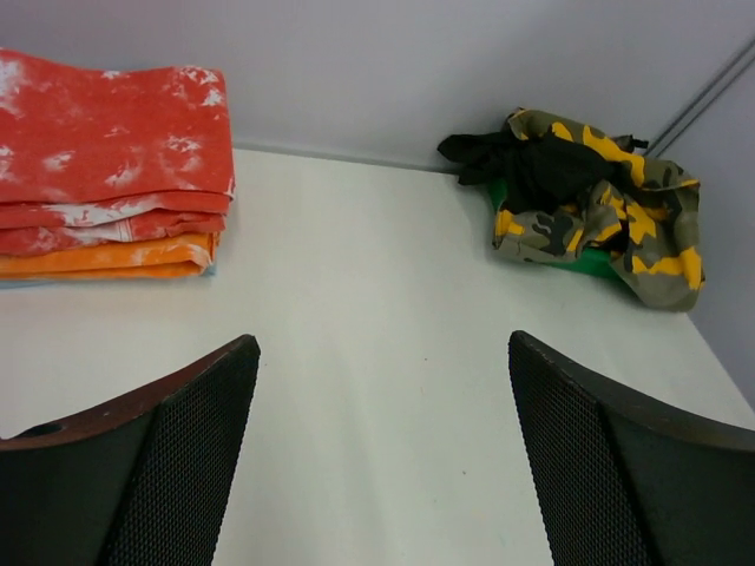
| end effector advance needed to reach the cloth near 186,254 | 9.4 inches |
| gripper lateral delta to the cloth near 186,254 | 7.8 inches to the left |
